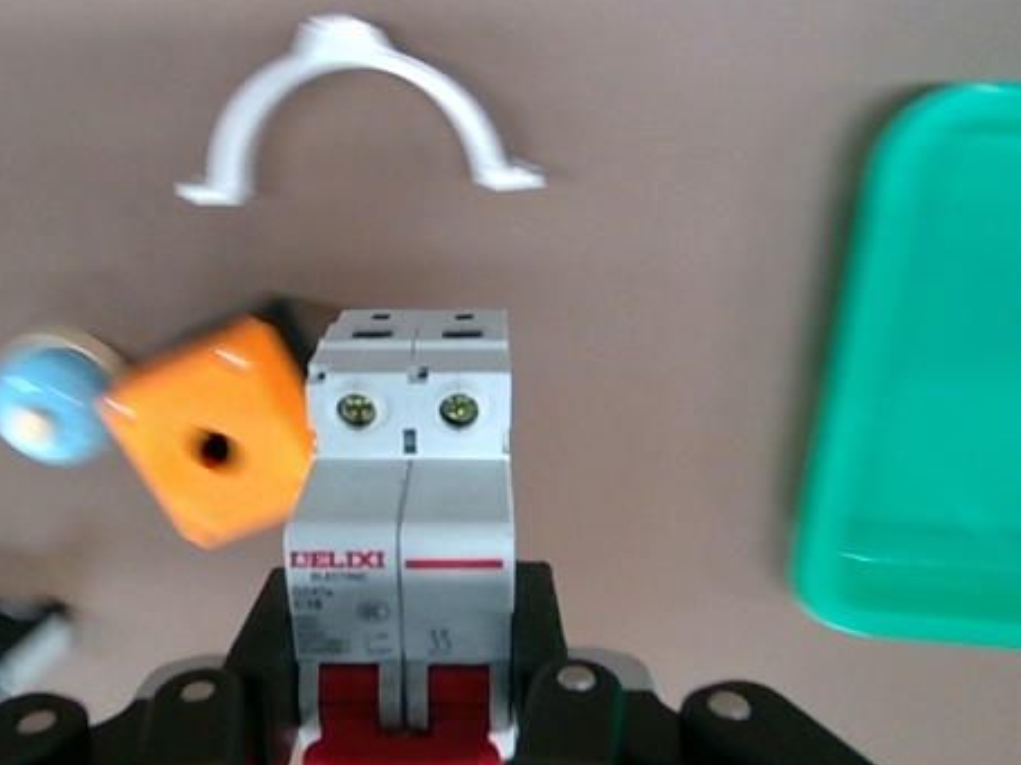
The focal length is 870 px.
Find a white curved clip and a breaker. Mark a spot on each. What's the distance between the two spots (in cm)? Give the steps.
White curved clip: at (333, 43), depth ≈ 35.3 cm
Breaker: at (402, 523), depth ≈ 13.6 cm
Offset across the image ≈ 14.5 cm
Depth offset = 35.3 - 13.6 = 21.7 cm
Straight-line distance = sqrt(offset across the image^2 + depth offset^2) = sqrt(14.5^2 + 21.7^2) = 26.1 cm
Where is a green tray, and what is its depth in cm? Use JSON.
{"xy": [990, 503], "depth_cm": 41.7}
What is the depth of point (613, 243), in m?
0.388
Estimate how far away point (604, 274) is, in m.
0.394
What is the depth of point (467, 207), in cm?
38.8
